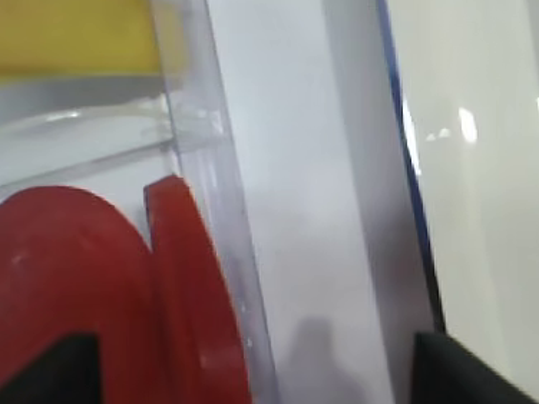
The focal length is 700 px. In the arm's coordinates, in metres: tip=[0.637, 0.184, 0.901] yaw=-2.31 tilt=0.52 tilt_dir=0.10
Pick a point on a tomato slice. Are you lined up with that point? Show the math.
Tomato slice: pixel (202, 333)
Spot straight below the gripper: (362, 315)
Gap right in the picture ≈ -0.012 m
Gap up in the picture ≈ 0.008 m (measured parallel to the ground, though from here the point appears below the landing spot)
Picture right, in the arm's axes = (cos(yaw), sin(yaw)) = (cos(-2.31), sin(-2.31)) = (-0.674, -0.739)
Picture up, in the arm's axes = (-sin(yaw), cos(yaw)) = (0.739, -0.674)
Move = gap right × picture right + gap up × picture up = -0.012 × (-0.674, -0.739) + 0.008 × (0.739, -0.674) = (0.014, 0.003) m
New position = tip + move = (0.637, 0.184) + (0.014, 0.003) = (0.651, 0.187) m
Distance to move = √(0.014² + 0.003²) = 0.014 m
Lined up (within 0.02 m)? 0.014 < 0.02, so yes
